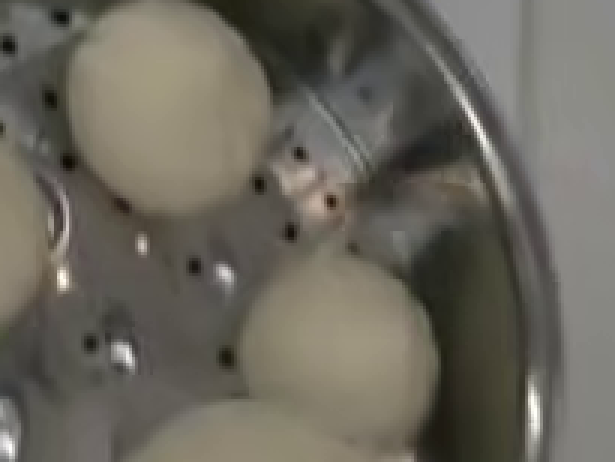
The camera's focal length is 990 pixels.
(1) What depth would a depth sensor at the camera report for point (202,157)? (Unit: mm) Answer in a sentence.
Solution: I'd say 352 millimeters.
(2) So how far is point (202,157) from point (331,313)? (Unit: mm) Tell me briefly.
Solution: About 71 millimeters.
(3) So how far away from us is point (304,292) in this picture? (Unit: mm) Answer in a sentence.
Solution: I'd say 359 millimeters.
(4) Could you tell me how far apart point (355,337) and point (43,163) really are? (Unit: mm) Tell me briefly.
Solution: Somewhere around 128 millimeters.
